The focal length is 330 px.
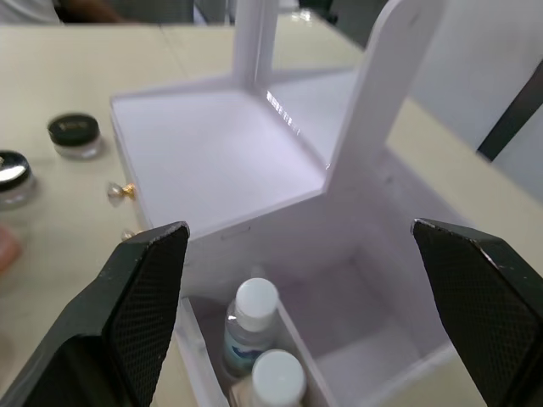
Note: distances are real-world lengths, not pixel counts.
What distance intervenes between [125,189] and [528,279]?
9.53 inches

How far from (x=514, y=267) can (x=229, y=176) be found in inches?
7.18

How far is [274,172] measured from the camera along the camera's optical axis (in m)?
0.239

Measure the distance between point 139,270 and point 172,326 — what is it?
1.00 inches

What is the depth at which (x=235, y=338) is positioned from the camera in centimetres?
19.4

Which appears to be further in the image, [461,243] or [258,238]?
[258,238]

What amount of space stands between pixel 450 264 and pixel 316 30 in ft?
2.831

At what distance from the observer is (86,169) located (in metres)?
0.372

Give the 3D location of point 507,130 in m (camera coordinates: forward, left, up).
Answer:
(0.662, -0.469, 0.140)

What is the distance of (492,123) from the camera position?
690 mm

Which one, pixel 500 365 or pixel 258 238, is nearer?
pixel 500 365

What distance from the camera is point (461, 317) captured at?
0.256 feet

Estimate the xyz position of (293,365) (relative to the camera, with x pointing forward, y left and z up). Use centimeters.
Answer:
(15.3, -0.9, -7.6)

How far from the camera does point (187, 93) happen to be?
0.968ft

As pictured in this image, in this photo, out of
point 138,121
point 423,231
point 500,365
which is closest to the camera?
point 500,365

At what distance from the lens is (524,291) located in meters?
0.062

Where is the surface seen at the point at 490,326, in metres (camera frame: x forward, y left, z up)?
(0.068, -0.045, -0.026)

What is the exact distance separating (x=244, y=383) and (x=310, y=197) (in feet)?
0.383

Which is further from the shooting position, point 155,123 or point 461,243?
point 155,123

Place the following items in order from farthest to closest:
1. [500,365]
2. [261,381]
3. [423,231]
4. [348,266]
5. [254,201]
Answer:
1. [348,266]
2. [254,201]
3. [261,381]
4. [423,231]
5. [500,365]

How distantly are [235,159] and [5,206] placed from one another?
0.249 m

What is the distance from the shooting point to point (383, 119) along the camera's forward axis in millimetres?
190

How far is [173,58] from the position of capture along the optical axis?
1.936 ft
